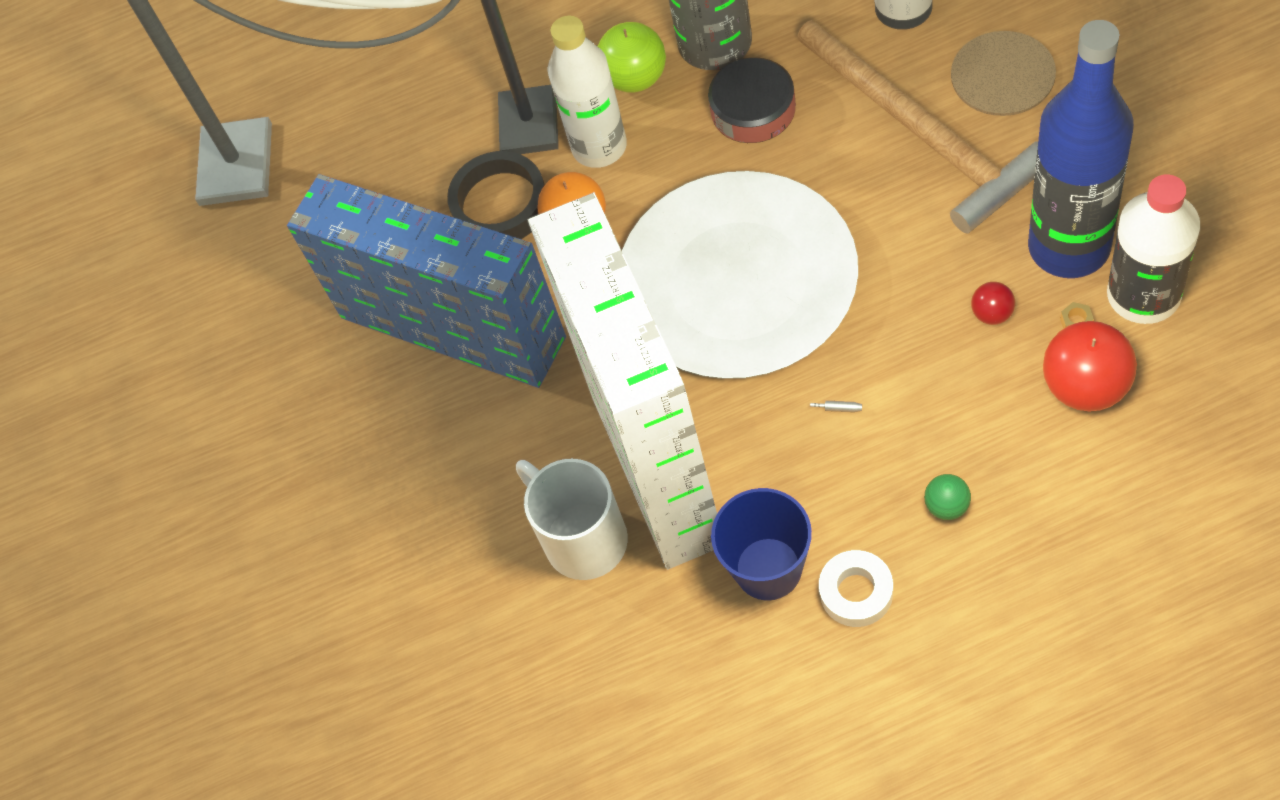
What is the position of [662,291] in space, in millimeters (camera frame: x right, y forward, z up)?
(21, 1633, 103)

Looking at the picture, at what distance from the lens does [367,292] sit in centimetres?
158.9

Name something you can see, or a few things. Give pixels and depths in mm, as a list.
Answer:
- box (629, 376): 1254 mm

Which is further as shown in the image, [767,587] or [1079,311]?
[1079,311]

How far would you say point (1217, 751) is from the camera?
1.370m

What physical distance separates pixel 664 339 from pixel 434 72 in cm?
42.6

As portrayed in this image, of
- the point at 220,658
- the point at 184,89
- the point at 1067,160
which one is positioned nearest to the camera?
the point at 1067,160

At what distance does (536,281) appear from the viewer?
1523mm

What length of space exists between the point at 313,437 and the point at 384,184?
287mm

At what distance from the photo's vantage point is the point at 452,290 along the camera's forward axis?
4.913 feet

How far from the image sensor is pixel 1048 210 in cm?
150.8

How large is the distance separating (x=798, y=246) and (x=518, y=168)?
0.968ft

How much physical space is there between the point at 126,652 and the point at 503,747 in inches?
14.33

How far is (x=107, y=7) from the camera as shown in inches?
75.38

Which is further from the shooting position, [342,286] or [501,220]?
[501,220]

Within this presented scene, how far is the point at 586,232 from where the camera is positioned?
131.7cm

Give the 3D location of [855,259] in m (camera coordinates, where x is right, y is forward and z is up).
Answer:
(0.201, 1.604, 0.131)

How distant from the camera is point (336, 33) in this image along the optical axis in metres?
1.849
